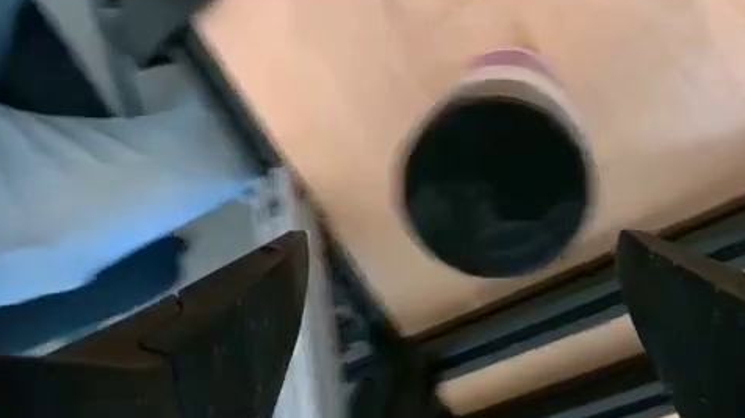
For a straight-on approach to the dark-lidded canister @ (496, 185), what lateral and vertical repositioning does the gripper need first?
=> 1.0 cm to the right, then 0.8 cm up
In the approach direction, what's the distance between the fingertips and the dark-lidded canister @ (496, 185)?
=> about 1.6 cm
